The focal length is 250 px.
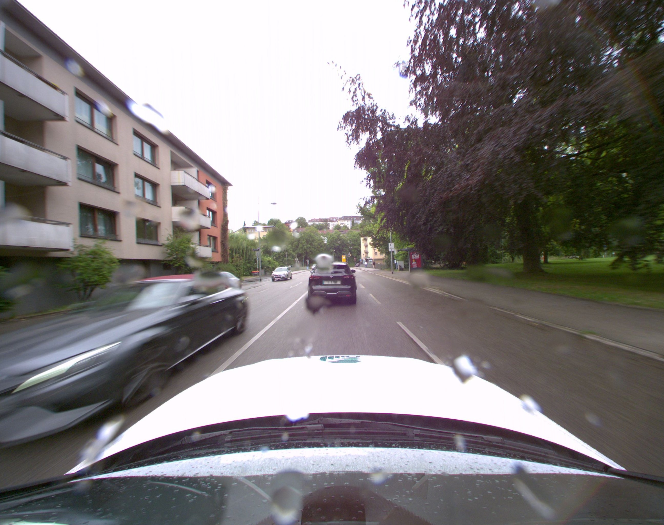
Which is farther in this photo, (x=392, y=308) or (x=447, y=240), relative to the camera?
(x=447, y=240)

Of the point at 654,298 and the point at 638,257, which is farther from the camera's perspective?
the point at 638,257

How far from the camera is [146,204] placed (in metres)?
16.5

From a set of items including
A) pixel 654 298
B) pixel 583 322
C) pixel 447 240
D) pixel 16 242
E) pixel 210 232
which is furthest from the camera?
pixel 210 232

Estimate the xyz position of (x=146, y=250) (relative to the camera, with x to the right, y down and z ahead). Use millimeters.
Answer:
(-12490, -693, 16309)

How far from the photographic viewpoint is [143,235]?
1654 centimetres

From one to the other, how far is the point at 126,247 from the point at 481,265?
34.6 metres

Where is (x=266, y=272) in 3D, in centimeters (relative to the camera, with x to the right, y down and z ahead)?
(-1165, 186, 4140)

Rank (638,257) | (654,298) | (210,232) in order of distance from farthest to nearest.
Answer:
(210,232) > (638,257) > (654,298)

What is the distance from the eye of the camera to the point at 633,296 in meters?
7.15

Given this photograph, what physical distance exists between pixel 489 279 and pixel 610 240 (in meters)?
5.41

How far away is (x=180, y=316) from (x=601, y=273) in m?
21.3

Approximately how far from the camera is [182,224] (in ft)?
68.1

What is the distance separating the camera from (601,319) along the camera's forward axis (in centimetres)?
567

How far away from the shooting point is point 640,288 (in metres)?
8.26

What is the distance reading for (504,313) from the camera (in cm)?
708

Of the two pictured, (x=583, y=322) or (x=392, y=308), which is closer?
(x=583, y=322)

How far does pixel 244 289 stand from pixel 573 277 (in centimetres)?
1530

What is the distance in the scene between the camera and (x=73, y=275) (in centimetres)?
1163

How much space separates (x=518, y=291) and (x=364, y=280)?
38.9 feet

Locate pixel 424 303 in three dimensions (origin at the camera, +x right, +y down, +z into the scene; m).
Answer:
(3.16, 1.52, 8.91)

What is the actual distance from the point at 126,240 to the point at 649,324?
69.8ft

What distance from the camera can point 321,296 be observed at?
8.56m
